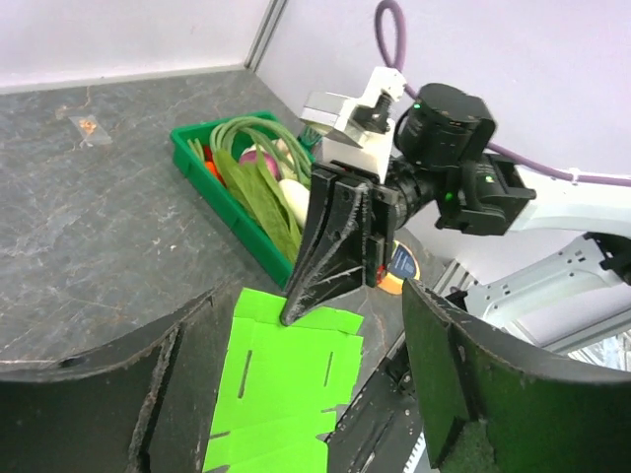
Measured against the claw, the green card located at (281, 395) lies left.
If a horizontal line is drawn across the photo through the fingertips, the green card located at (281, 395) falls below it.
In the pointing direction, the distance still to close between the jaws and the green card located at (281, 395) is 24 mm.
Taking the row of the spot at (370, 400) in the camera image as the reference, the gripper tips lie above it.
